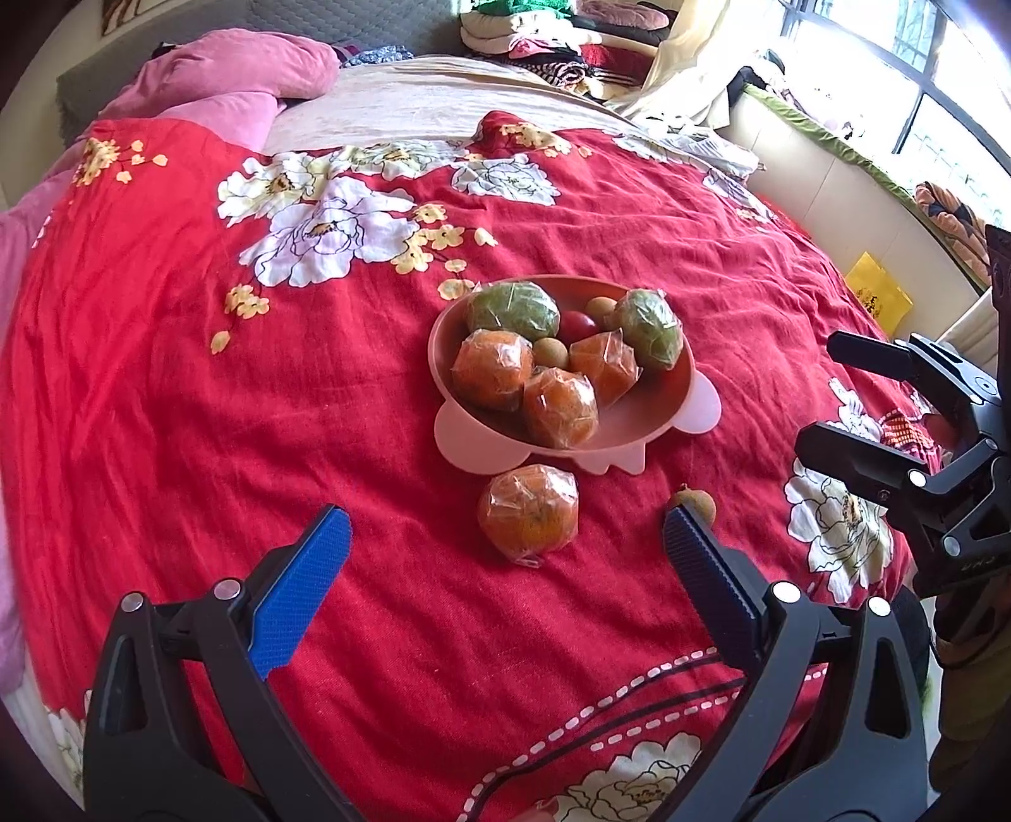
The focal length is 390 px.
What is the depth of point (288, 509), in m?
0.157
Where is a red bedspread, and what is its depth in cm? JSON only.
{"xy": [454, 683], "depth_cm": 12.5}
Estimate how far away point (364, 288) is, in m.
0.238
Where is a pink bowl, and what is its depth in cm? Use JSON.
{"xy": [479, 441], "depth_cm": 17.9}
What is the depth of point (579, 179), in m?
0.363
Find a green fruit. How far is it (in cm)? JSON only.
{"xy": [521, 309], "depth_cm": 21.1}
